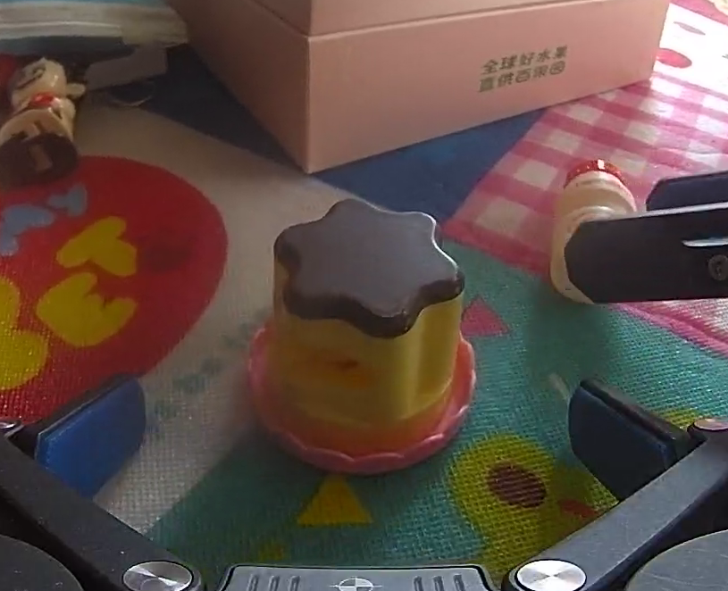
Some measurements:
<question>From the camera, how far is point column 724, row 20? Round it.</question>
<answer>~45 cm.</answer>
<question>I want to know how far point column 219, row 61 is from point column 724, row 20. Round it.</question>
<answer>~41 cm.</answer>
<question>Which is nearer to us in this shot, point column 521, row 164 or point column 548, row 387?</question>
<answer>Point column 548, row 387.</answer>
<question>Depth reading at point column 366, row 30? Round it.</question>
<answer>~20 cm.</answer>
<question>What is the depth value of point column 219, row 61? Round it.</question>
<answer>~27 cm.</answer>
